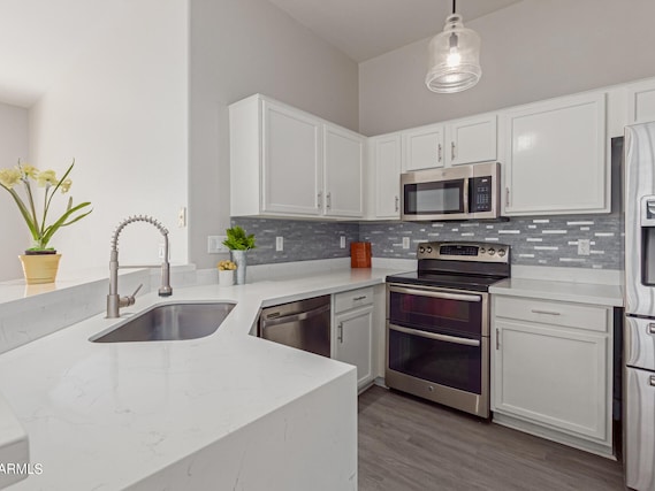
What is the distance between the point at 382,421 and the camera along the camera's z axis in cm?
233

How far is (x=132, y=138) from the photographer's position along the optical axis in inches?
115

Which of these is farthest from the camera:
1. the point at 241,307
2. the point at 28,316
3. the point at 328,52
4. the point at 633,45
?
the point at 328,52

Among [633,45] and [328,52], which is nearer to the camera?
[633,45]

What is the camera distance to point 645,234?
1709mm

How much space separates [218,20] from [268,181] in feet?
3.94

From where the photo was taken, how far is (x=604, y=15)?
98.0 inches

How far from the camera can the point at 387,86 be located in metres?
3.64

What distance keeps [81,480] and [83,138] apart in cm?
407

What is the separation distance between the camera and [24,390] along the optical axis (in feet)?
2.47

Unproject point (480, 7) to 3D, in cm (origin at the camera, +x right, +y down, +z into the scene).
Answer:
(124, -193, 290)

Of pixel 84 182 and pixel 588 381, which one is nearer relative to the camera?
pixel 588 381

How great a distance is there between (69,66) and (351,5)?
3.06 metres

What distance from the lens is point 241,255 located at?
2399mm

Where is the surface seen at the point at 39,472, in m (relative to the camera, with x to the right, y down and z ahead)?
(-0.38, 0.30, 0.48)

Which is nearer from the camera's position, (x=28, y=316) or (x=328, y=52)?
(x=28, y=316)

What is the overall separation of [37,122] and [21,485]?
5751 mm

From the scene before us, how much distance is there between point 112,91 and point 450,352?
348 centimetres

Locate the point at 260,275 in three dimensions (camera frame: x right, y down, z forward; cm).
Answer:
(-50, 23, 272)

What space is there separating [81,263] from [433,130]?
3.73m

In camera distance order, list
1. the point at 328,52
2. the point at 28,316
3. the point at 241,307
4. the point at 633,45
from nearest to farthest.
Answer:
the point at 28,316, the point at 241,307, the point at 633,45, the point at 328,52

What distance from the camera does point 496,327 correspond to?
7.40 feet

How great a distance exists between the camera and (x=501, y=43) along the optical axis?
2918 millimetres
